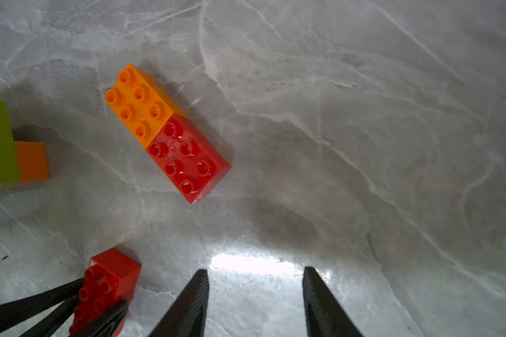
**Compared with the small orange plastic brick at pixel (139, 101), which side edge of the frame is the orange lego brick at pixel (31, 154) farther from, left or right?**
right

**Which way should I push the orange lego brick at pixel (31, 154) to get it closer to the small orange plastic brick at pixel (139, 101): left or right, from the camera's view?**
right

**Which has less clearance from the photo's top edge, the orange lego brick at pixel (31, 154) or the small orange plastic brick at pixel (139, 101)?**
the small orange plastic brick

